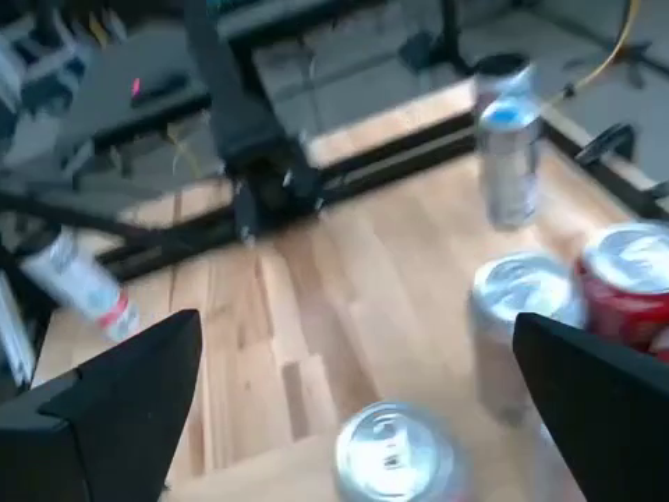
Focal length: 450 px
(1) What's the depth to pixel (240,260) (millimeters)?
Solution: 607
(2) How far is pixel (240,260) from pixel (576,314) (millimeters)?
Solution: 442
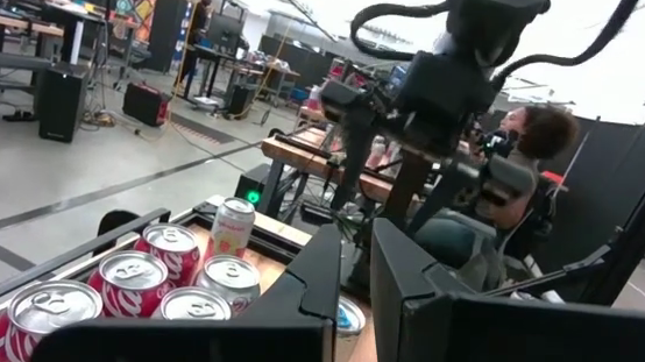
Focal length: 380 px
(3) What's the depth to pixel (514,290) (millimeters)?
Solution: 671
(4) How far is pixel (514,290) from pixel (332,284) (millimeters)?
Solution: 708
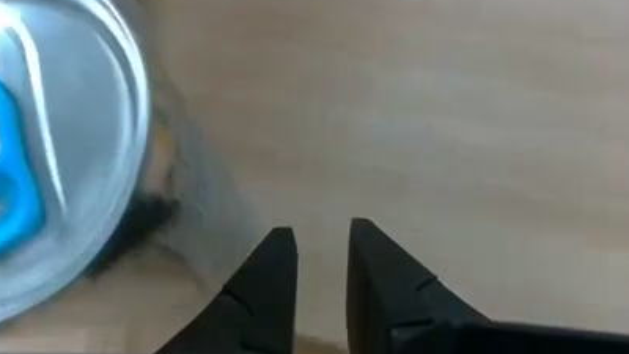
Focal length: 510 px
(5) What's the depth to pixel (101,30) (millimeters)?
Solution: 81
(6) How far is pixel (274,203) from pixel (516,217) (millimeters)?
Solution: 88
